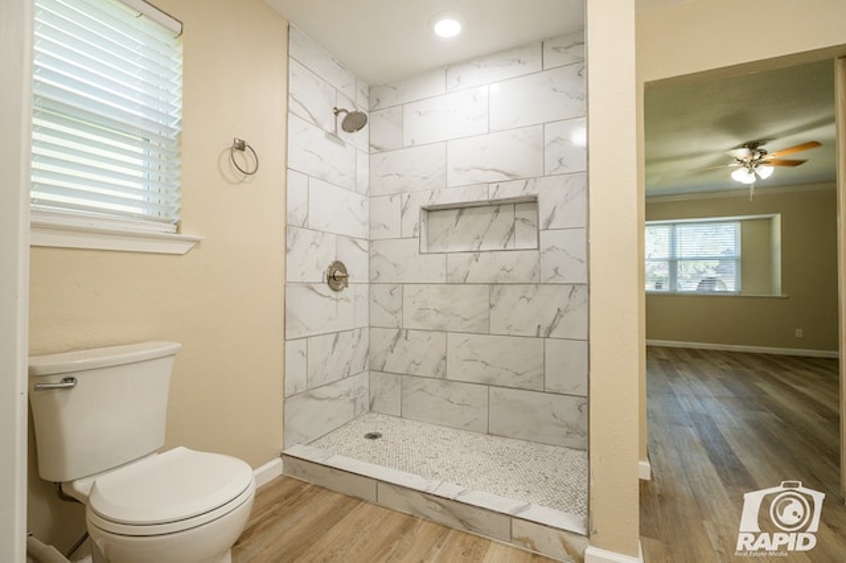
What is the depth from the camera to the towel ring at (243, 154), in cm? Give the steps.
Edge pixels: (244, 139), (244, 175)
True size parallel to the image plane ≈ 17.8 cm
Apparent size = 175 − 139 = 36 px
Focal length ≈ 390 px
Distance from the camera = focal length × true size / apparent size = 390 × 17.8 / 36 = 192.8 cm
